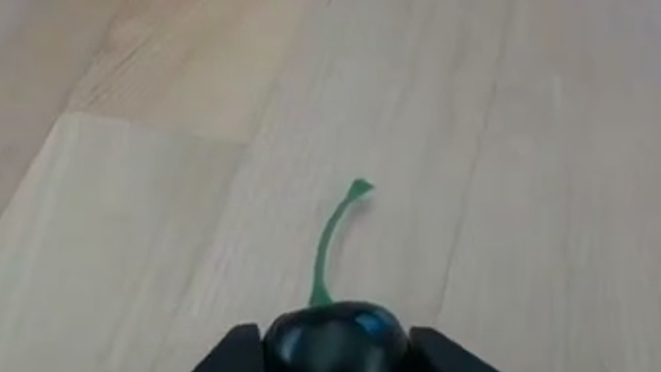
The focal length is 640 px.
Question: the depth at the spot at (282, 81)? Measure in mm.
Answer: The spot at (282, 81) sits about 151 millimetres away.

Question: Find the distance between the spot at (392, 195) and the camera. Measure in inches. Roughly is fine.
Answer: Roughly 5 inches.

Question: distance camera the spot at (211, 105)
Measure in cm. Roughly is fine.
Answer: That's 15 centimetres.

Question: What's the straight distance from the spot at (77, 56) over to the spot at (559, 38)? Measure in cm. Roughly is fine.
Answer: About 12 centimetres apart.

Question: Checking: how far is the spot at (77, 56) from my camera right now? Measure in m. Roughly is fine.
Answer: That's 0.16 metres.

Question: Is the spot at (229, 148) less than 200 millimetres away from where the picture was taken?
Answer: Yes

